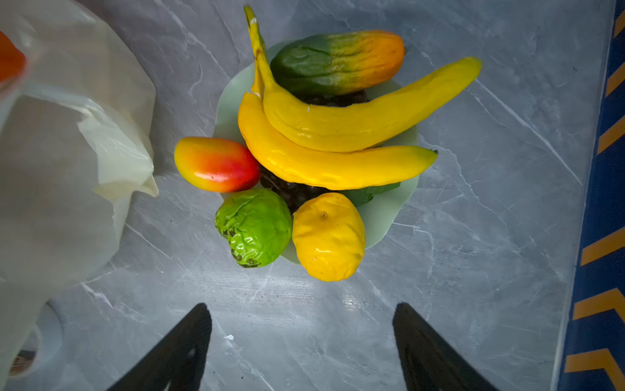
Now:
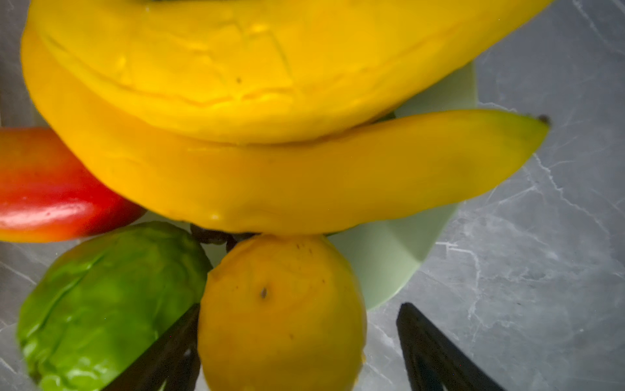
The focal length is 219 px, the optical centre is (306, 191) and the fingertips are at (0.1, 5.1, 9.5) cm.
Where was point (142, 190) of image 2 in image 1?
[284, 166]
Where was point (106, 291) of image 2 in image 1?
[261, 207]
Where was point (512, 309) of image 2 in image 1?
[454, 272]
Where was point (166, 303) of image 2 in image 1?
[281, 220]
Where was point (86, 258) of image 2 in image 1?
[250, 194]
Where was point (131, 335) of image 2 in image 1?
[269, 227]
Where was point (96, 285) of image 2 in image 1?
[257, 204]
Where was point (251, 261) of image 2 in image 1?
[317, 204]
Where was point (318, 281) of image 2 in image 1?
[347, 209]
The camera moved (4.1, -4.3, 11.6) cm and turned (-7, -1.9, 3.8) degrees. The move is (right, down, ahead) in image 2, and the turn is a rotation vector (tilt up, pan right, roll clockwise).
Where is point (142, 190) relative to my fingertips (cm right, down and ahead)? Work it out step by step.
Same point in image 1: (284, 166)
Lens distortion: small
With the camera's turn undone = (284, 166) rotated by (7, 1.9, -3.8) degrees = (288, 140)
Parallax in x = 288 - 142 = 146 px
Pixels from centre = 288 - 306 = -18 px
Depth = (focal length * move right - pixels from centre * move ahead) / parallax = (219 * 4.1 - (-18) * 11.6) / 146 = (897.9 - (-208.8)) / 146 = 1106.7 / 146 = 7.6 cm
Right of the camera = (x - centre x) * depth / focal length = (142 - 306) * 7.6 / 219 = -5.7 cm
Down from the camera = (y - centre y) * depth / focal length = (190 - 191) * 7.6 / 219 = 0.0 cm
Offset = (right, down, depth) - fingertips = (-5.7, 0.0, 7.6) - (0.1, 5.1, 9.5) = (-5.8, -5.1, -1.9) cm
If I closed now, would that point be between the fingertips? no
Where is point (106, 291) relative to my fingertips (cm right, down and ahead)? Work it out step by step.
Same point in image 1: (261, 207)
Lens distortion: small
With the camera's turn undone = (261, 207) rotated by (7, 1.9, -3.8) degrees = (269, 183)
Parallax in x = 269 - 106 = 163 px
Pixels from centre = 269 - 306 = -37 px
Depth = (focal length * move right - pixels from centre * move ahead) / parallax = (219 * 4.1 - (-37) * 11.6) / 163 = (897.9 - (-429.2)) / 163 = 1327.1 / 163 = 8.1 cm
Right of the camera: about -7.3 cm
Down from the camera: about 3.5 cm
Offset = (right, down, depth) - fingertips = (-7.3, 3.5, 8.1) - (0.1, 5.1, 9.5) = (-7.4, -1.6, -1.4) cm
If I closed now, would that point be between the fingertips? no
